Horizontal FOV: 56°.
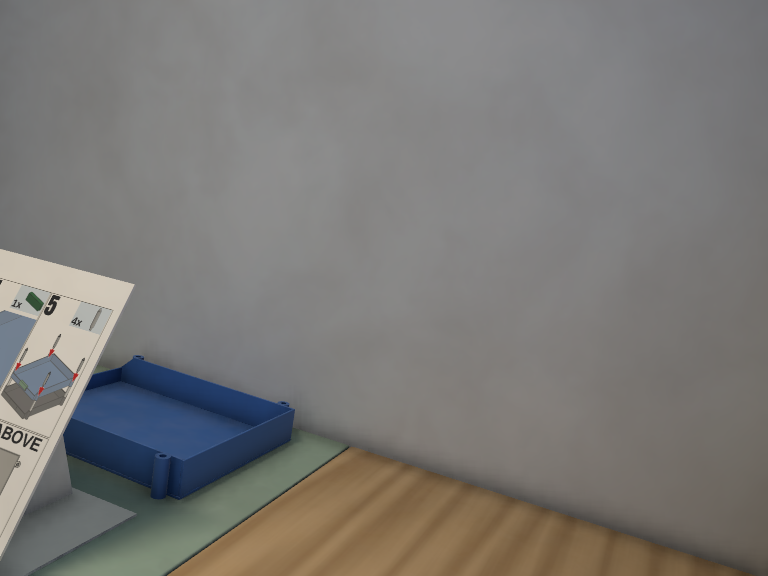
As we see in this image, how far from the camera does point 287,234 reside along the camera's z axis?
1103 millimetres

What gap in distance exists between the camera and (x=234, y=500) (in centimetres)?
86.7

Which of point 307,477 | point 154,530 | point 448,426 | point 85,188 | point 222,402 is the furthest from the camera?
point 85,188

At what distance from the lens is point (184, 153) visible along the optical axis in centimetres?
116.1

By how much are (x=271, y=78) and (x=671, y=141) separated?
57.5 cm

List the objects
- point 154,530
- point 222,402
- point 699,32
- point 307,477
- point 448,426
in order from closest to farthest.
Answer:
point 154,530 < point 699,32 < point 307,477 < point 448,426 < point 222,402

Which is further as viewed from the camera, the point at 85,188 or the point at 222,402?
the point at 85,188

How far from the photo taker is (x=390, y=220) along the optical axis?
1.037 meters

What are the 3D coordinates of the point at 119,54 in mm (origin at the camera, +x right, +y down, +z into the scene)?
(-435, -384, 1191)

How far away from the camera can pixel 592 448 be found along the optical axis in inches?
37.75

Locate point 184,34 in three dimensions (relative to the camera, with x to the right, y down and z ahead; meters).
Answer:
(-0.314, -0.399, 1.140)

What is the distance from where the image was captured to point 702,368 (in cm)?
89.9

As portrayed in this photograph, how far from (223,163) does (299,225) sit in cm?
16.5

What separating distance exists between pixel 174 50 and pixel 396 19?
378 mm

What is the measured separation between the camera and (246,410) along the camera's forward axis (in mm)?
1097

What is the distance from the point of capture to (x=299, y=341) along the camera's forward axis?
3.650 ft

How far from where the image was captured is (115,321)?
0.701m

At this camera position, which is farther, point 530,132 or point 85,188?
point 85,188

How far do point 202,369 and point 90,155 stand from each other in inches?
16.34

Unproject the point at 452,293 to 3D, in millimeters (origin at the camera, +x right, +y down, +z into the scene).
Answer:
(96, 8, 1012)

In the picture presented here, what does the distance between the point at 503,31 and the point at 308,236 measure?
39.9 centimetres

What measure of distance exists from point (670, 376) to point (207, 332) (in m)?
0.700

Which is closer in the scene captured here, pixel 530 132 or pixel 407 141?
pixel 530 132
